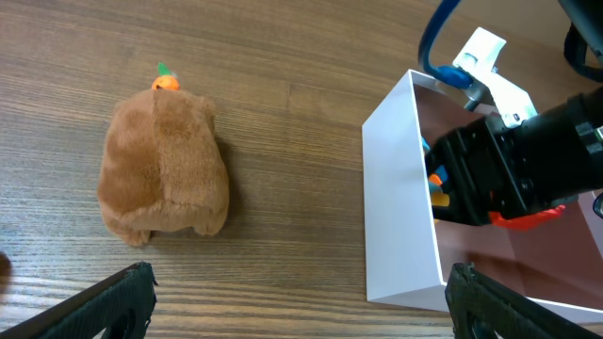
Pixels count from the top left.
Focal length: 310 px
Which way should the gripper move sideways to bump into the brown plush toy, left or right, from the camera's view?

Left.

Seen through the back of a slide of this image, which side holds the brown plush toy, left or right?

Right.

